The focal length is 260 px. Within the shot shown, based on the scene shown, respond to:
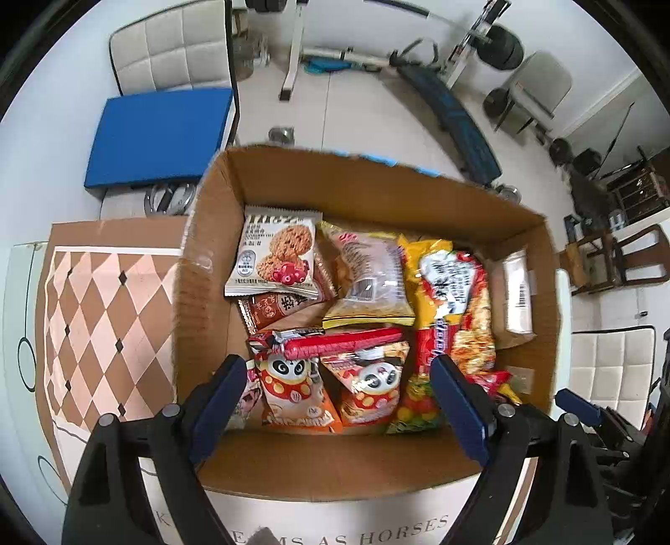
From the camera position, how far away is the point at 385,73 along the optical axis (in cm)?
139.8

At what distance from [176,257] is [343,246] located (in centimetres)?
18.9

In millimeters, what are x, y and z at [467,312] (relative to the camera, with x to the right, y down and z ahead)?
(139, 28, 245)

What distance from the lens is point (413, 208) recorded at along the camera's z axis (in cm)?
24.3

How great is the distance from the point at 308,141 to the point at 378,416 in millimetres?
1307

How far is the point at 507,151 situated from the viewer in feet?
4.799

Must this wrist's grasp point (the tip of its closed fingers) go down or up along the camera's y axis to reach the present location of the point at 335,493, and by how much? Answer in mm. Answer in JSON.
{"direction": "down", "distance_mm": 109}

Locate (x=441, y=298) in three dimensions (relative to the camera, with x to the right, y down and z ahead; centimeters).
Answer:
(10.6, 1.2, 24.2)

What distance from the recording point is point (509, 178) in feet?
4.577

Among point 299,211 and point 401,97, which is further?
point 401,97

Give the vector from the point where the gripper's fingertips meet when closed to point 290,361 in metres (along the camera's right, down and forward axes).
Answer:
(-0.040, 0.031, 0.087)

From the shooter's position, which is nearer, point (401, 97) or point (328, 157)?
point (328, 157)

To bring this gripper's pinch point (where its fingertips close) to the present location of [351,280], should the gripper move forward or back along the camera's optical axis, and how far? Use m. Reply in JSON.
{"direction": "forward", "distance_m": 0.095}

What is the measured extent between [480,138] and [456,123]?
0.627 feet

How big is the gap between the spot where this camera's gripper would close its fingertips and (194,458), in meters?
0.087

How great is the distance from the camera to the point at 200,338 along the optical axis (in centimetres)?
18.1

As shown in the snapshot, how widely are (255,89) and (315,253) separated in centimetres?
161.3

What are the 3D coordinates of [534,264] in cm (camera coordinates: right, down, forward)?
(22.5, -2.5, 22.8)

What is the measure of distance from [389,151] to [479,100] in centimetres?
136.4

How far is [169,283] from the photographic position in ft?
0.807

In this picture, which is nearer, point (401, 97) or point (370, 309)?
point (370, 309)

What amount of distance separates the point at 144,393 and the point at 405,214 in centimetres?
35.9

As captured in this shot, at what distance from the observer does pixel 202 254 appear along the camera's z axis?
177mm

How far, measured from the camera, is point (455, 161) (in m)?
1.299

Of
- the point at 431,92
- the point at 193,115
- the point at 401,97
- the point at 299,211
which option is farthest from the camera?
the point at 401,97

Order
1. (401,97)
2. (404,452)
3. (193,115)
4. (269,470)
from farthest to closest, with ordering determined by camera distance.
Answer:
(401,97)
(193,115)
(404,452)
(269,470)

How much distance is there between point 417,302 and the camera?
245mm
